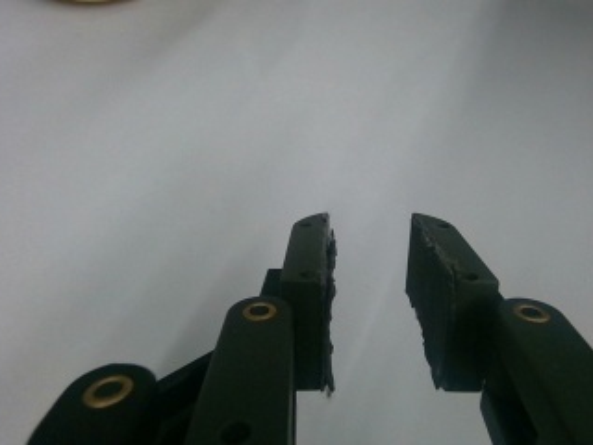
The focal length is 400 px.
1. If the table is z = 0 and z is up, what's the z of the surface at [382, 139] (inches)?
About 0.0 inches
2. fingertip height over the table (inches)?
About 2.4 inches
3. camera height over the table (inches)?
About 6.4 inches
